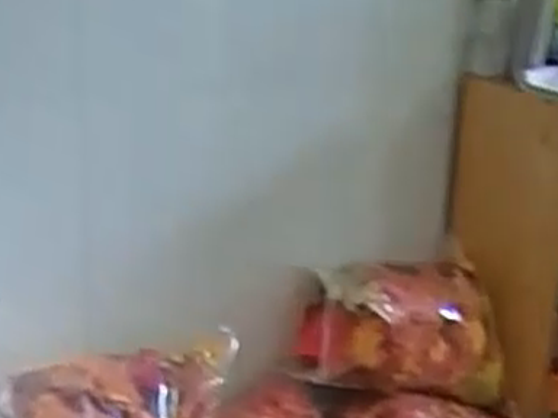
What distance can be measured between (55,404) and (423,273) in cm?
74.4

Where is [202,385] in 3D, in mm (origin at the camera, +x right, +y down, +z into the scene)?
(-120, 279, 1680)

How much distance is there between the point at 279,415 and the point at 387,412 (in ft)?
0.684

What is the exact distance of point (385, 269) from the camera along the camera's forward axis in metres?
1.909

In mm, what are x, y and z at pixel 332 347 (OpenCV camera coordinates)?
(96, 250, 1908)

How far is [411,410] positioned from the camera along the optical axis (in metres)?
1.928

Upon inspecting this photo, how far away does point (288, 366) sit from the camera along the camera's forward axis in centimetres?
192.5

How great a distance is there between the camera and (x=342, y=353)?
6.348ft

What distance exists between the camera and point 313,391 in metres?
1.973

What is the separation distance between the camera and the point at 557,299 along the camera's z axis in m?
2.236

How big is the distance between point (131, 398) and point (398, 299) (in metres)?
0.515

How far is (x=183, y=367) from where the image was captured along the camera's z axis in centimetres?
168.6

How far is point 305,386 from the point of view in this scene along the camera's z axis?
1.963m

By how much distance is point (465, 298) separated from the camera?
1.998 meters

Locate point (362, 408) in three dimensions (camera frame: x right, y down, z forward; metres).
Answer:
(0.155, 0.370, 1.961)

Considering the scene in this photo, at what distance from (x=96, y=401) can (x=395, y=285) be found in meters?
0.574
